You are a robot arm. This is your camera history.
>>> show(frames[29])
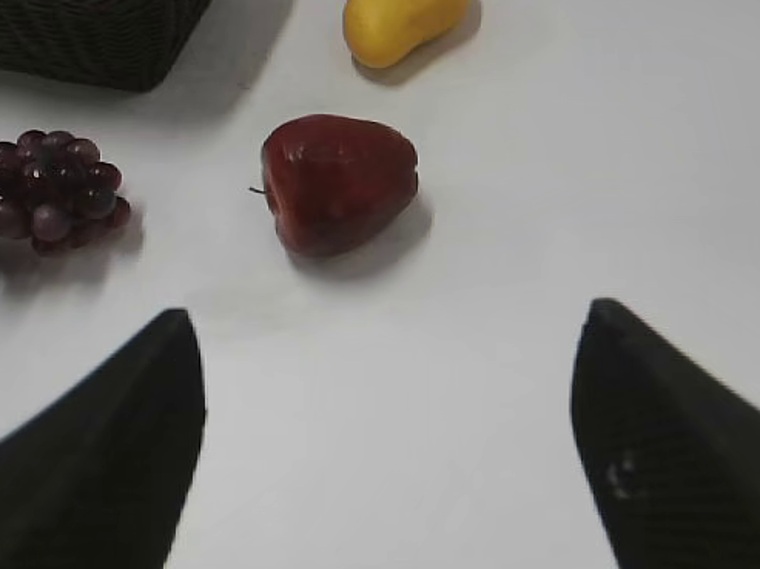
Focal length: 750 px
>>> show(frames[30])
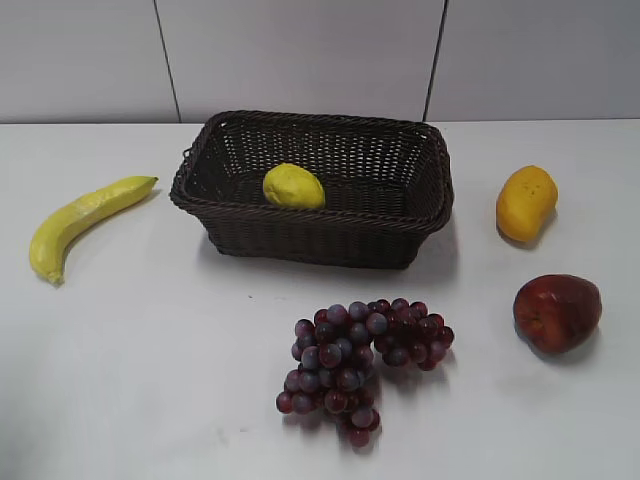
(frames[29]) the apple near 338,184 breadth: 8cm.
